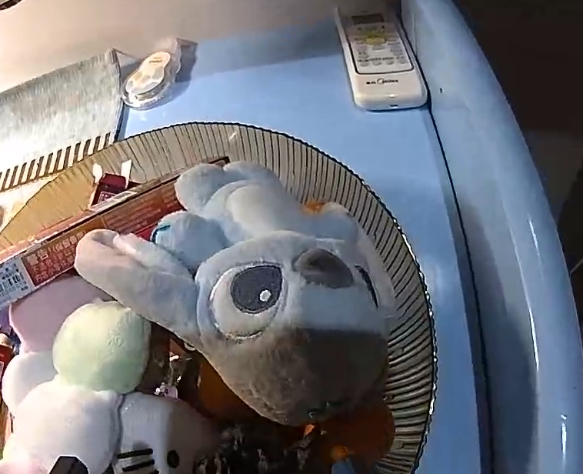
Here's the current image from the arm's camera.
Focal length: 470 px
Camera-to-pixel (82, 204) range, in mm? 275 millimetres
How far are pixel (218, 104) and pixel (550, 266) from each other, in mm? 285 millimetres
In this picture, how far from the camera is pixel (550, 266), in mm? 182 millimetres
Using depth, how far is pixel (222, 393) from pixel (432, 397), in mm? 82 millimetres
Is pixel (513, 83) nearer than 1000 millimetres to the camera or not? Yes
What's the z-distance of pixel (218, 104) from the camera, in mm? 381 millimetres
What depth does the camera see pixel (222, 393) at, in mm? 175 millimetres
